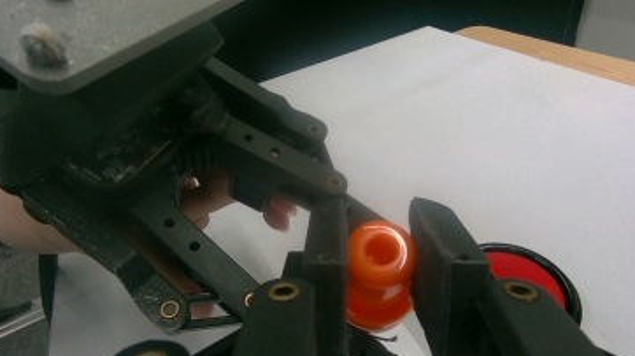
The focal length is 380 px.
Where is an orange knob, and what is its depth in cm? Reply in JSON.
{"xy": [379, 242], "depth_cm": 9.7}
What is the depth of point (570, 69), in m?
0.393
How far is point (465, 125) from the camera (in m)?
0.339
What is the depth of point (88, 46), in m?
0.068
